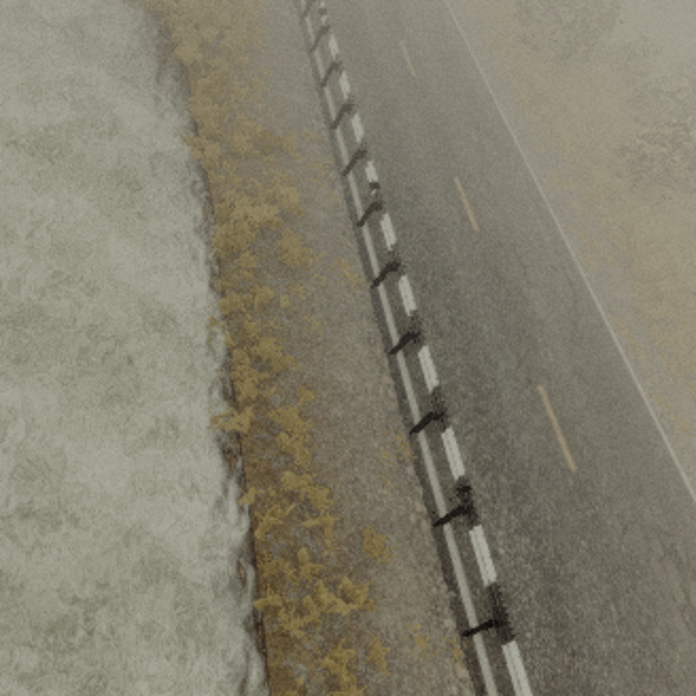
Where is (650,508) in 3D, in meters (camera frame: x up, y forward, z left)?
(-3.58, 15.85, -6.47)

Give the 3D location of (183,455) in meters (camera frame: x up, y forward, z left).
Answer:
(-1.96, 11.87, 3.01)

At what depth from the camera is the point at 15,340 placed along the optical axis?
1176 centimetres

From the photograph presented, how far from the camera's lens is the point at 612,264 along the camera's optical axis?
74.1 ft

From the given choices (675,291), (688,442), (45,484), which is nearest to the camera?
(45,484)

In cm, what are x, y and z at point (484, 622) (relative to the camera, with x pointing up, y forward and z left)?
(-455, 1133, -217)

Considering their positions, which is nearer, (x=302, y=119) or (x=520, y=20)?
(x=302, y=119)

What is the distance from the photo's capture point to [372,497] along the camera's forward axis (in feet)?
41.7

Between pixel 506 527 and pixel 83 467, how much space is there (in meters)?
8.04

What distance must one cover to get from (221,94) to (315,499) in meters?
11.8

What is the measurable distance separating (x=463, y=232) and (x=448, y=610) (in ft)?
35.2

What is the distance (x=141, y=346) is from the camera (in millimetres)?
12921

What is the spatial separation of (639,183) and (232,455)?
1975 centimetres

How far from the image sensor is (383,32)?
25.1 metres

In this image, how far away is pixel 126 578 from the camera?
397 inches

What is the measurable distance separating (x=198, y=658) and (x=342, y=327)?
7721 millimetres

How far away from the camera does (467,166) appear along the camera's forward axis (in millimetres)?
21789

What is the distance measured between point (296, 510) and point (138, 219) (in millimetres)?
7602

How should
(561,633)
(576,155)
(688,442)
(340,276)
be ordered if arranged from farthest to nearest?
(576,155), (688,442), (340,276), (561,633)

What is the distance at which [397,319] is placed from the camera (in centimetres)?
1597

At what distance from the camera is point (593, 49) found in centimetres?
3112

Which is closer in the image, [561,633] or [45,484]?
[45,484]

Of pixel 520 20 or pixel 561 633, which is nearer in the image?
pixel 561 633
